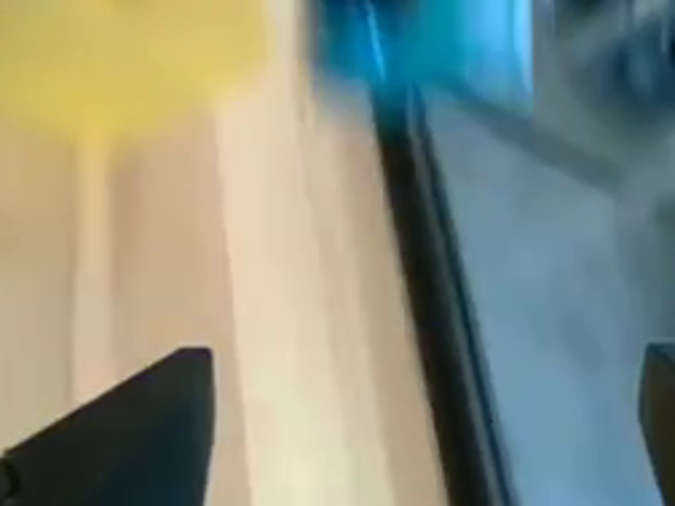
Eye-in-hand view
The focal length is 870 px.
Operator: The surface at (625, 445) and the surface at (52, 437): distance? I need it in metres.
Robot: 2.321 m
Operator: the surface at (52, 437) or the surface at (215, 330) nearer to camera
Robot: The surface at (52, 437)
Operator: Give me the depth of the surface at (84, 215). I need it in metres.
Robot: 0.274 m
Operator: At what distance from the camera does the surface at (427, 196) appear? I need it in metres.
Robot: 0.400 m
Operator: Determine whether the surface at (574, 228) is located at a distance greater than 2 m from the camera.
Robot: Yes
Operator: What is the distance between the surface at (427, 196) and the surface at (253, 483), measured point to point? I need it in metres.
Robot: 0.172 m
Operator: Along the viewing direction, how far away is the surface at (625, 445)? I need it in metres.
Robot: 2.218 m
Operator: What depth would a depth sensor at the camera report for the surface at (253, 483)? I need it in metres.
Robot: 0.277 m
